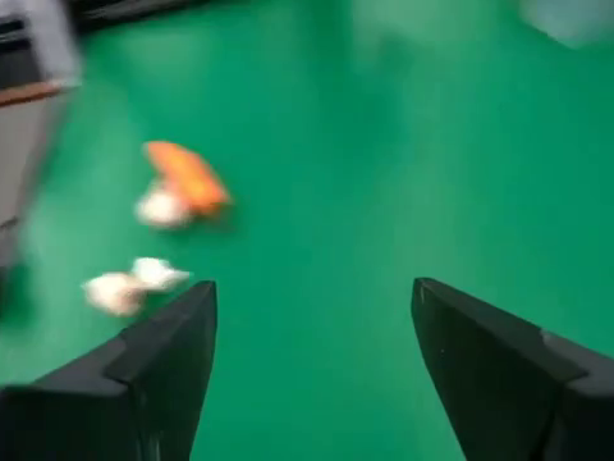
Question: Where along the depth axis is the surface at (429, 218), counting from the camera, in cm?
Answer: ~38.3 centimeters

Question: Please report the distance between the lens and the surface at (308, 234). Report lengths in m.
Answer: ~0.397 meters

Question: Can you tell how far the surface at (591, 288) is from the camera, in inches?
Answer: ~13.1 inches

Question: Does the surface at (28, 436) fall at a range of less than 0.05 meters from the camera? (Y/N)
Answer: Y

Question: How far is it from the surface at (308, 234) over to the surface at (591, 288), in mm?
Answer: ~227 millimeters

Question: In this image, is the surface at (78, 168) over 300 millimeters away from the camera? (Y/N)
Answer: Y

